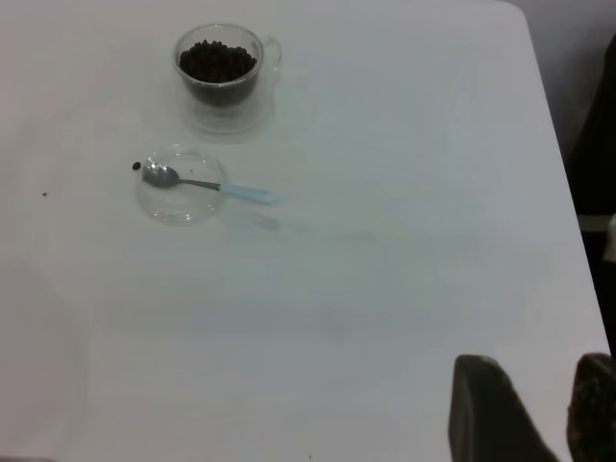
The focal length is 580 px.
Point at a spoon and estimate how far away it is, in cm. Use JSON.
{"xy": [159, 175], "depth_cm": 56.2}
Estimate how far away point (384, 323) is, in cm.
50.1
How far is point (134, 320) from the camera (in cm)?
49.4
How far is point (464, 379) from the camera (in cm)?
11.2
